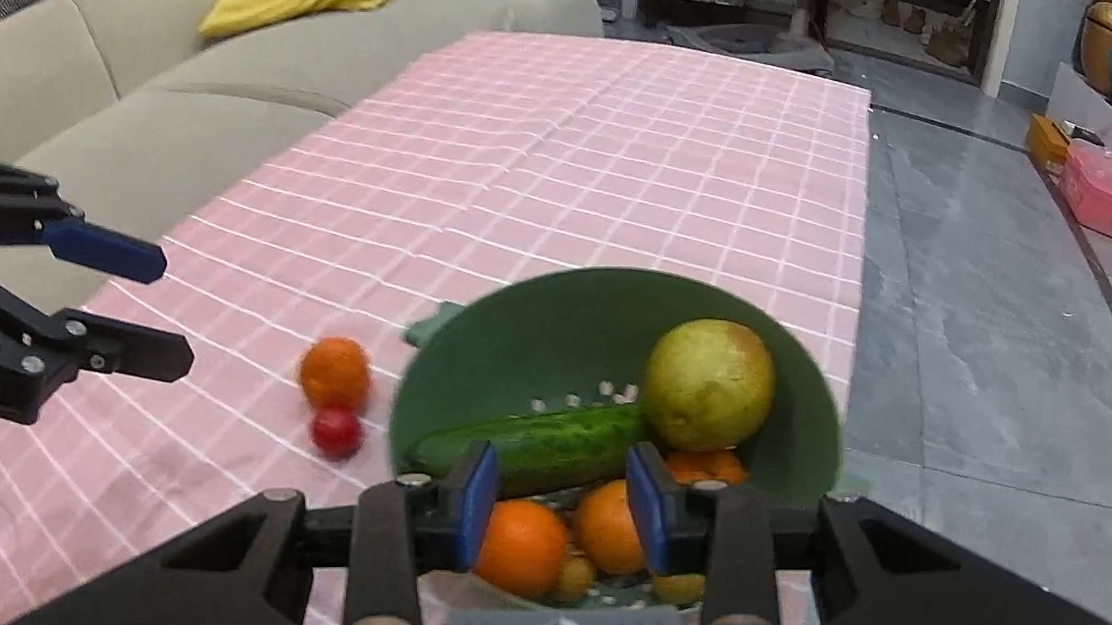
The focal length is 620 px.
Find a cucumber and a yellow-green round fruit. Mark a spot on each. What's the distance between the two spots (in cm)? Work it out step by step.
Cucumber: at (540, 443), depth ≈ 25.9 cm
Yellow-green round fruit: at (709, 386), depth ≈ 26.2 cm
Difference in the image plane ≈ 7.8 cm
Depth difference = 26.2 - 25.9 = 0.3 cm
Straight-line distance = sqrt(difference in the image plane^2 + depth difference^2) = sqrt(7.8^2 + 0.3^2) = 7.8 cm
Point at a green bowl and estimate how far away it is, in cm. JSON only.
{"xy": [491, 325], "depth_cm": 31.7}
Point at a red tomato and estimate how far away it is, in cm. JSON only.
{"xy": [337, 431], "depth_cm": 32.1}
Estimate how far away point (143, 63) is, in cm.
102.5
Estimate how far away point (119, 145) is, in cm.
70.9
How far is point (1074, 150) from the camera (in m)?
1.380
